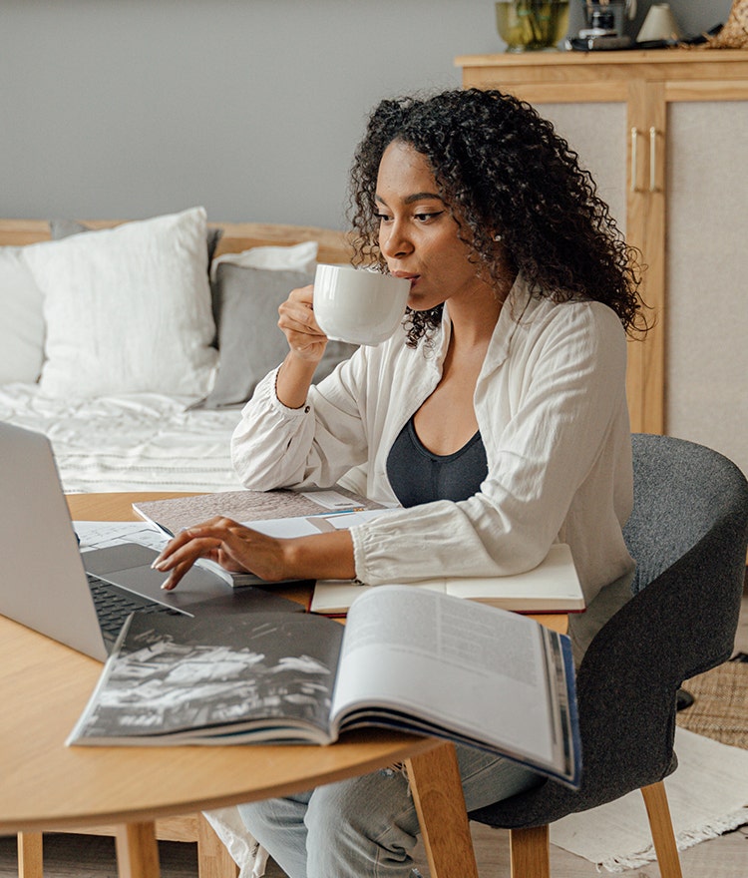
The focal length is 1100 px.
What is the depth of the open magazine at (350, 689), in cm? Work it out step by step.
Endpoints: (107, 657), (576, 695)
Actual size ≈ 35.8 cm
Size in pixels = √((576 - 107)² + (695 - 657)²) = 471 px
Depth = focal length × actual size / size in pixels = 1100 × 35.8 / 471 = 83.6 cm
